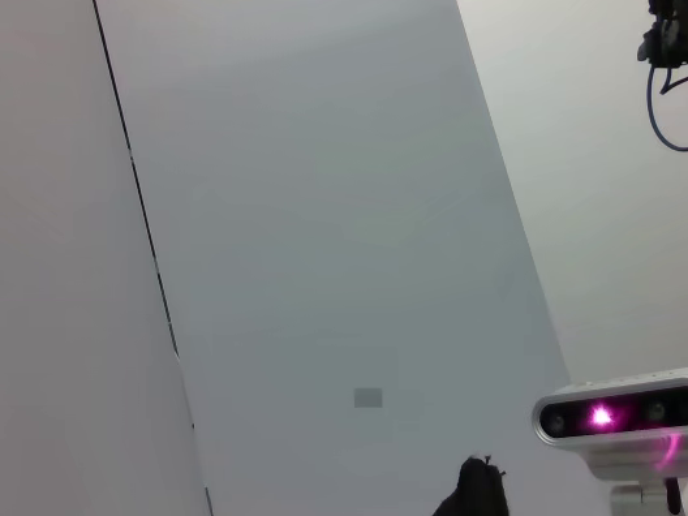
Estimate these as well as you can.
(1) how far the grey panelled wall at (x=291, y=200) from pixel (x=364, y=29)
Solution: 20.6 centimetres
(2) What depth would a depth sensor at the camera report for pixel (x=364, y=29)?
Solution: 88.7 centimetres
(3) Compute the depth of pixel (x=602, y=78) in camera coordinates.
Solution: 127.6 centimetres
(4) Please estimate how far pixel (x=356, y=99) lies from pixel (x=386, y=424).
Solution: 35.5 centimetres
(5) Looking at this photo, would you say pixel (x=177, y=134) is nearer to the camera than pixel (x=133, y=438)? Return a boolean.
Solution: false
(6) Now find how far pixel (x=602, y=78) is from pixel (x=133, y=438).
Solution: 91.4 centimetres
